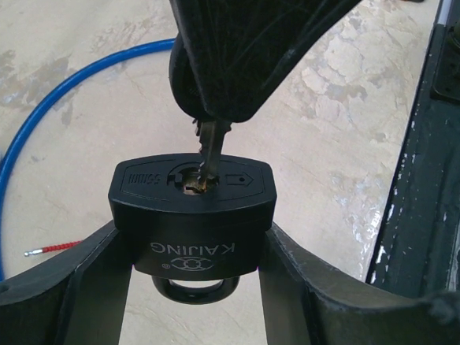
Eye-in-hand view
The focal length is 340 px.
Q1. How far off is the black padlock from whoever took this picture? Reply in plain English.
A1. Maybe 11 centimeters.

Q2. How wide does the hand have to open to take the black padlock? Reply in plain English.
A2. I'd say 5 centimeters.

